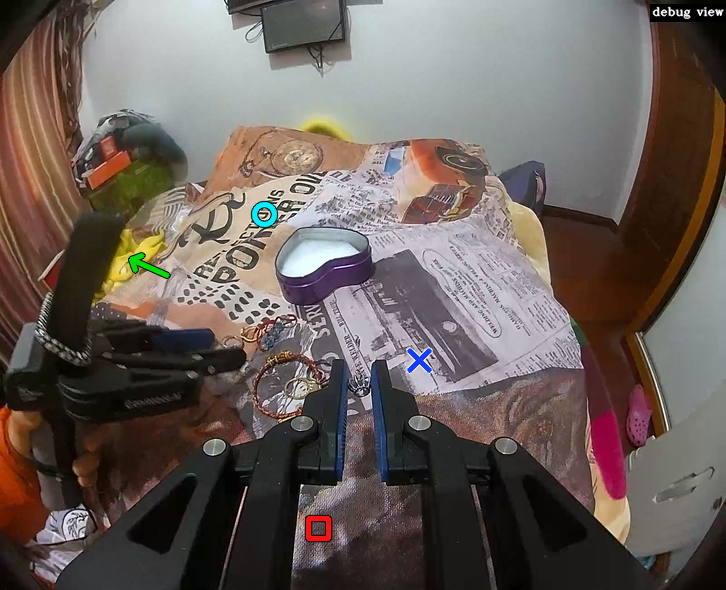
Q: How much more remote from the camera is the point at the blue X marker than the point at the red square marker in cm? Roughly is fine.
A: 8 cm
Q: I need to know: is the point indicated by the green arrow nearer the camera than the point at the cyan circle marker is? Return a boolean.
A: false
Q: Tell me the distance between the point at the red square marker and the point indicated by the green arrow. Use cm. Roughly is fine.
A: 67 cm
